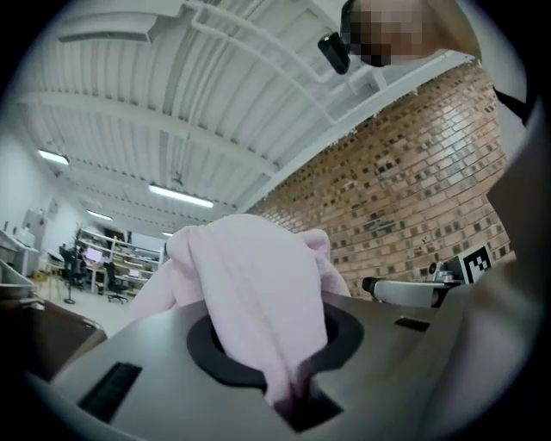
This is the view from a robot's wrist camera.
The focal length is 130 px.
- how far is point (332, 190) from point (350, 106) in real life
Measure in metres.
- Roughly 1.153 m.
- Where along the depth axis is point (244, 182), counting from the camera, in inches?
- It's about 99.0 in away.
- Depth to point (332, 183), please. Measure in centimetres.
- Maybe 112.7 cm.
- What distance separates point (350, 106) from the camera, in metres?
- It's 1.130 m away.
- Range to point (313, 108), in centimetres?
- 123.6 cm, roughly.
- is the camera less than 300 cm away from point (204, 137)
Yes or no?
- yes
